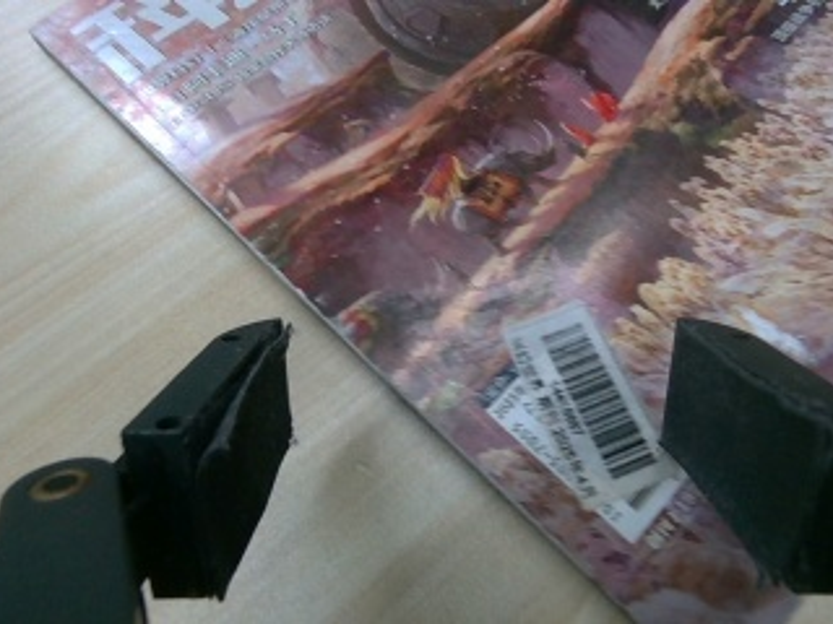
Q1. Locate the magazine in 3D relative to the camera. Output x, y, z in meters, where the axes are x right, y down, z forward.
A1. (0.022, -0.034, 0.141)

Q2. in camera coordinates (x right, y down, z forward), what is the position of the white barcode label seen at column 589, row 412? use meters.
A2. (0.032, 0.020, 0.116)

